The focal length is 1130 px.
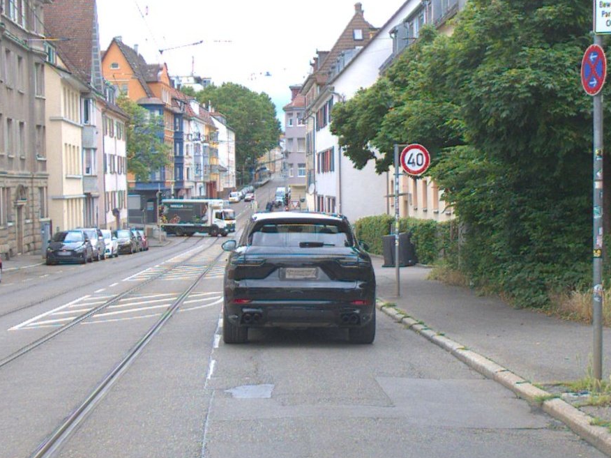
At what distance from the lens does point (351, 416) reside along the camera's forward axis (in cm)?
882

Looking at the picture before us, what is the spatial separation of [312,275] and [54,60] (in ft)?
207

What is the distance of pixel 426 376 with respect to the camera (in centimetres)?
1159

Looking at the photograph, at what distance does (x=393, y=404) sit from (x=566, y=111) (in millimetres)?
6649

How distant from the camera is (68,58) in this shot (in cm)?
7791

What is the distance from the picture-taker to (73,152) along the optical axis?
243 feet

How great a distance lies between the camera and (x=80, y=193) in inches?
2944

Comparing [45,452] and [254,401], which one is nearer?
[45,452]

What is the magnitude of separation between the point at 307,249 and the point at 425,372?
233 centimetres

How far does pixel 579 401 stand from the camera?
9334mm

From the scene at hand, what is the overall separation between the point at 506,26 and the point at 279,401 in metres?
7.87

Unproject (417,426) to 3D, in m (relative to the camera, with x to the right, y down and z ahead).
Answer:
(0.86, 1.44, 8.61)

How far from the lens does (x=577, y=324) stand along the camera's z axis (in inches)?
603

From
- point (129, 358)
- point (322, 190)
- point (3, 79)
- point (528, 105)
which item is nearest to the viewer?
point (129, 358)

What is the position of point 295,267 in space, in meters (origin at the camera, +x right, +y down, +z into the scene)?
(-0.12, 0.44, 13.53)

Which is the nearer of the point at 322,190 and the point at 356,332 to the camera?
the point at 356,332

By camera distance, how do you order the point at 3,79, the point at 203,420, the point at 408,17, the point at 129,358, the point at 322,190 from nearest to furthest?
the point at 203,420 < the point at 129,358 < the point at 3,79 < the point at 408,17 < the point at 322,190

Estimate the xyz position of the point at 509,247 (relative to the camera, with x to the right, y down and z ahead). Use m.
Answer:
(3.63, 0.31, 19.97)

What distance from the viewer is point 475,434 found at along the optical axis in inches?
329

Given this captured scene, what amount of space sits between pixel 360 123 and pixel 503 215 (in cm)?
641

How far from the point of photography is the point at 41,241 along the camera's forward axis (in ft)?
203

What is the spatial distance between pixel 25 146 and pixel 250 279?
158ft

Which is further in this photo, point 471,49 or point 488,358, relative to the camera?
point 471,49
